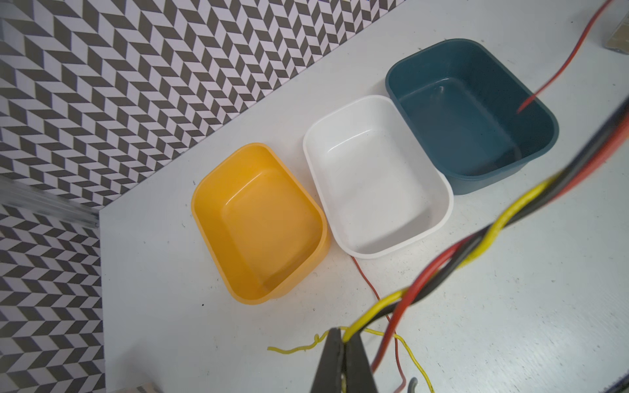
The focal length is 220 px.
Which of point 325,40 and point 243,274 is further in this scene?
point 325,40

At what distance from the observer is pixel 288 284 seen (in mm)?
309

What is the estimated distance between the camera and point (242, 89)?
521mm

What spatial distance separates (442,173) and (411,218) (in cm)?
7.9

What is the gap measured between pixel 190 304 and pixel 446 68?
607 mm

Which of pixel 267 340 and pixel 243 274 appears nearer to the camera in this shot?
pixel 267 340

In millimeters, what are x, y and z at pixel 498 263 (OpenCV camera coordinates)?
(218, 60, 304)

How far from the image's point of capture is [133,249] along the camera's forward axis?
17.24 inches

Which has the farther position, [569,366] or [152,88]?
[152,88]

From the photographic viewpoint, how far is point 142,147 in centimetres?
49.9

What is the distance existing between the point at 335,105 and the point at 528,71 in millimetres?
354

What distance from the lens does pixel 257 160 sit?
0.420 m

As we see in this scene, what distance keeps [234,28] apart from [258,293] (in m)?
0.483

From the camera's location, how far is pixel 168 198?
1.541 feet

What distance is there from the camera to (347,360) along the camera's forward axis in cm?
7.4

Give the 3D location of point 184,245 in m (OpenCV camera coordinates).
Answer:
(-0.293, 0.054, 0.415)

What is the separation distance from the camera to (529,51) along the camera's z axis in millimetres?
416
